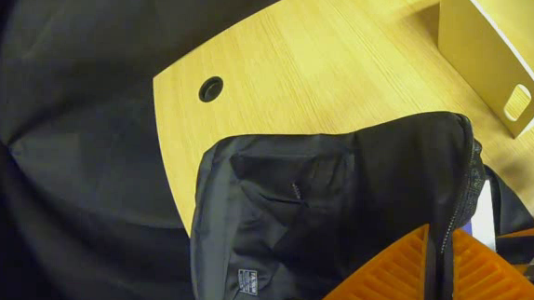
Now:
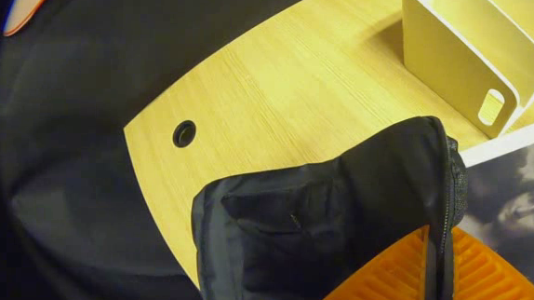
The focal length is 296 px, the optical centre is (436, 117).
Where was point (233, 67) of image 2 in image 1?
[269, 31]
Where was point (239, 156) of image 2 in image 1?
[259, 117]
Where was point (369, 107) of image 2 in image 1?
[396, 85]
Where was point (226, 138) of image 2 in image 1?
[250, 98]
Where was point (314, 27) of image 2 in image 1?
[355, 0]
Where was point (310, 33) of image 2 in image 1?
[350, 5]
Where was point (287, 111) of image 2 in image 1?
[315, 78]
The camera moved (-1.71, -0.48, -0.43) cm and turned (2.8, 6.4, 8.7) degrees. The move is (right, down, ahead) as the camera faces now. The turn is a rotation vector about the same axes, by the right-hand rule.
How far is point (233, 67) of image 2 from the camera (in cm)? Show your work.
Same point in image 1: (269, 31)
Lens distortion: too large to triangulate
Estimated depth ≈ 48.8 cm
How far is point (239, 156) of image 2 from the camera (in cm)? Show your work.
Same point in image 1: (259, 117)
Lens distortion: too large to triangulate
Estimated depth ≈ 41.2 cm
